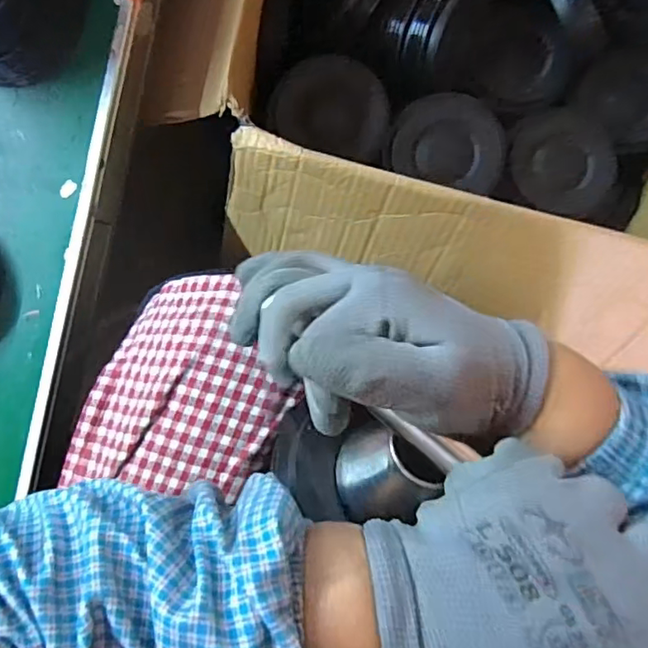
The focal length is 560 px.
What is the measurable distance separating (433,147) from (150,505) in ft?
1.561

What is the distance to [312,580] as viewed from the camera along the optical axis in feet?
0.759

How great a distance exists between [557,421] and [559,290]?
0.279m

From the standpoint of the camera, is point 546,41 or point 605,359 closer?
point 605,359

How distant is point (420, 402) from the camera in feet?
0.789

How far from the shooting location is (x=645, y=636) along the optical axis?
0.691 feet

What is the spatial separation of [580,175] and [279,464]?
1.663 ft

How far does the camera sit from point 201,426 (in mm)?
345

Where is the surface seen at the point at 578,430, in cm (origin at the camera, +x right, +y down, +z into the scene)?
(10.8, 4.5, 27.6)

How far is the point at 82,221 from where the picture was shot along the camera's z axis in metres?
0.420

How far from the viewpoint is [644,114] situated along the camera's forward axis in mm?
683

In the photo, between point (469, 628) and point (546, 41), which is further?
point (546, 41)

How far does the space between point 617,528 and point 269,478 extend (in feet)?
0.431

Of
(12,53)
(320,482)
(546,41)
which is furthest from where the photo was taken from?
(546,41)

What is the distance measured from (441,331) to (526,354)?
47 millimetres

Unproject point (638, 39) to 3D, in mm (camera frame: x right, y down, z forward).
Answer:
(322, -303, 638)

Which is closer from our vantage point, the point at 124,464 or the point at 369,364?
the point at 369,364

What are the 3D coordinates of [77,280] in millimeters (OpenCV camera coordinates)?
(-203, -36, 432)

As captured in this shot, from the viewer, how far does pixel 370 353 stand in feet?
0.748

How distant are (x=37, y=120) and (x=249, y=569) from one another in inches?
15.04

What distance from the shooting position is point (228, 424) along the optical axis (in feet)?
1.138

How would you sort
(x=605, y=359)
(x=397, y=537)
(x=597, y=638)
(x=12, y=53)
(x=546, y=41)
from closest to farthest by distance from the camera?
1. (x=597, y=638)
2. (x=397, y=537)
3. (x=12, y=53)
4. (x=605, y=359)
5. (x=546, y=41)

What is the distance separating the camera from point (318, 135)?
1.895ft
